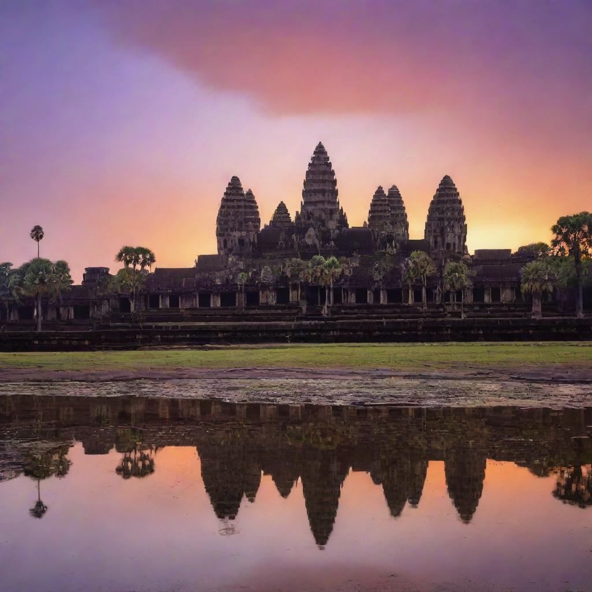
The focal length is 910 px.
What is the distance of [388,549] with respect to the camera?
9758 mm

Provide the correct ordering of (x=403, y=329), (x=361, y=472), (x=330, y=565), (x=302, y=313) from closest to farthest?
(x=330, y=565), (x=361, y=472), (x=403, y=329), (x=302, y=313)

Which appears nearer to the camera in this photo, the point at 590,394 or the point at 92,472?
the point at 92,472

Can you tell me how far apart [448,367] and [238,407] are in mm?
10321

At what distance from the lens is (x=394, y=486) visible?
40.8ft

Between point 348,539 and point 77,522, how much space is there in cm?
325

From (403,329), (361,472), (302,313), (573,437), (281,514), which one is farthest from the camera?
(302,313)

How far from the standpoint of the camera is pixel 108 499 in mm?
12039

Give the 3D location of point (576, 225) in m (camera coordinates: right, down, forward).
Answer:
(24.24, -6.12, 78.94)

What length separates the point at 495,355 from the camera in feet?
108

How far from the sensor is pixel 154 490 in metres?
12.6

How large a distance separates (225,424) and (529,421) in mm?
5884

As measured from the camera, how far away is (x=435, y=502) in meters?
11.7

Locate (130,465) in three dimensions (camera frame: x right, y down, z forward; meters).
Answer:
(-2.56, 2.64, 14.20)

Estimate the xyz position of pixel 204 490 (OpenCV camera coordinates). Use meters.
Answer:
(-1.23, 2.63, 12.35)

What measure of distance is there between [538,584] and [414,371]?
19.3 m

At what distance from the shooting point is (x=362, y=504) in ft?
38.2

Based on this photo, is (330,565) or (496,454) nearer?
(330,565)

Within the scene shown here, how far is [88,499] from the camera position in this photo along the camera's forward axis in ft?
39.4

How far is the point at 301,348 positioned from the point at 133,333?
28.4ft

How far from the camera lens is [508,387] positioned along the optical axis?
23.7 meters

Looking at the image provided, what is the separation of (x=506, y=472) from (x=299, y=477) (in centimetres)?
300
